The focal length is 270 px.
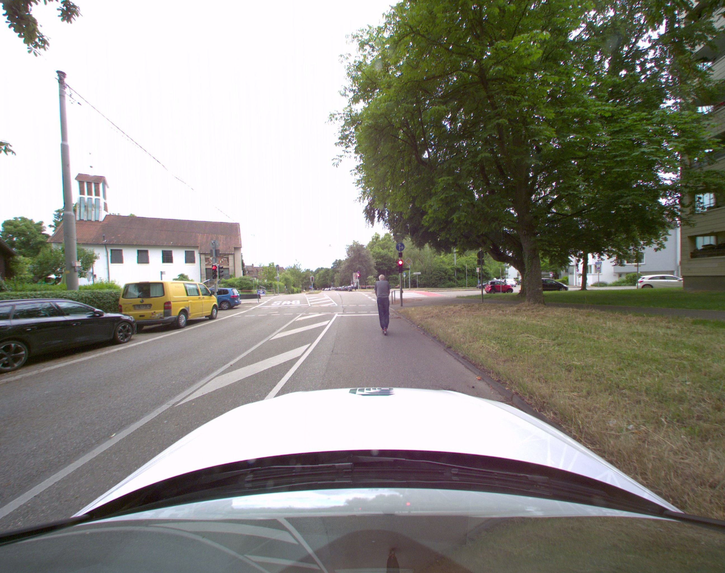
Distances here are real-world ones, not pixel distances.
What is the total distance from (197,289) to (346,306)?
940 centimetres

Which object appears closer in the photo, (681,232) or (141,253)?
(681,232)

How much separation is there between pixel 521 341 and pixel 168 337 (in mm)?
10293

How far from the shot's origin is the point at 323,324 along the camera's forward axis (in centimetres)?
1098

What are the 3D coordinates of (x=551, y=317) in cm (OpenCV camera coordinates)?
(514, 91, 757)

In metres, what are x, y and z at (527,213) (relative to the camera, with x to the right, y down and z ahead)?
(6.22, -2.74, 10.53)

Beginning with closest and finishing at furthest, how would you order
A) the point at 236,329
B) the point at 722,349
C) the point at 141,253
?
1. the point at 722,349
2. the point at 236,329
3. the point at 141,253

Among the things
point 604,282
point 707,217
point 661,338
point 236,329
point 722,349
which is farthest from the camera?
point 604,282

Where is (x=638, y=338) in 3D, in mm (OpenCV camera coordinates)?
(4945, 964, 4946)

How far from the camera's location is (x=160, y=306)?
10180 mm

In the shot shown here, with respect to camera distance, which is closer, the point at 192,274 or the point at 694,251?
the point at 694,251

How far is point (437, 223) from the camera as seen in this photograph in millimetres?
13053

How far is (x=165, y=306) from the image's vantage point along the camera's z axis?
10.3 meters

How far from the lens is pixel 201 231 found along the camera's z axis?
50.9 meters

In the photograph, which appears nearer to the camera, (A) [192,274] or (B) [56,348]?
(B) [56,348]

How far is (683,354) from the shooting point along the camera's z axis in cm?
395

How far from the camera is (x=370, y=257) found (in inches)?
2284

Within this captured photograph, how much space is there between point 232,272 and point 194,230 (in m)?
11.5

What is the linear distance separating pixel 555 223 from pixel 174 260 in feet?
176

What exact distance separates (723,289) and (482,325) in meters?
17.9

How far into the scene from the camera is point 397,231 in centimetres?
2145

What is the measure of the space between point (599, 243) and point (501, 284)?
14350 mm

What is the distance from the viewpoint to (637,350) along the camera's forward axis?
13.9 feet
